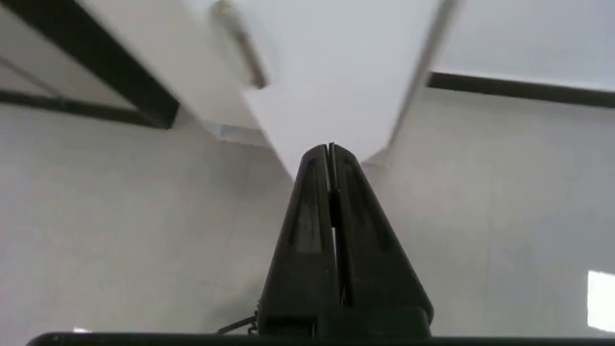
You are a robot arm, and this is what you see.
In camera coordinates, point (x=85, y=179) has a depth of 1.041 meters.
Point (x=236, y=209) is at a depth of 0.976 meters.
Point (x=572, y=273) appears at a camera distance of 0.881 meters.
